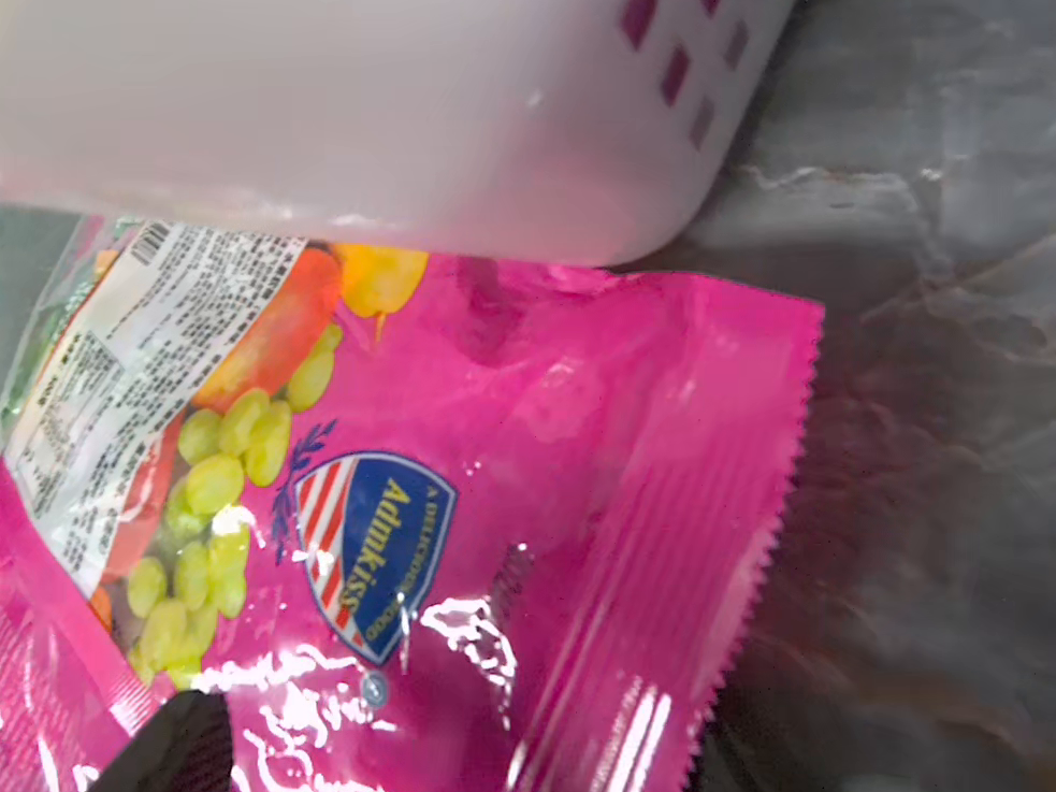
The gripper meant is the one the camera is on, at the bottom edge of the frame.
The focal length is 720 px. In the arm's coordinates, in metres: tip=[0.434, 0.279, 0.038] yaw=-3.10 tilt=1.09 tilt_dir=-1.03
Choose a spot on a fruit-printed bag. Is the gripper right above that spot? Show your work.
Fruit-printed bag: pixel (395, 493)
Where the gripper would land: (466, 744)
Error right in the picture ≈ -0.009 m
Error up in the picture ≈ 0.031 m
Picture right, in the arm's axes = (cos(yaw), sin(yaw)) = (cos(-3.10), sin(-3.10)) = (-0.999, -0.042)
Picture up, in the arm's axes = (-sin(yaw), cos(yaw)) = (0.042, -0.999)
Move = error right × picture right + error up × picture up = -0.009 × (-0.999, -0.042) + 0.031 × (0.042, -0.999) = (0.010, -0.031) m
Goal = tip + move = (0.434, 0.279) + (0.010, -0.031) = (0.444, 0.248) m
Distance to move = √(0.010² + (-0.031)²) = 0.033 m
Lined up (within 0.02 m)? 0.033 ≥ 0.02, so no
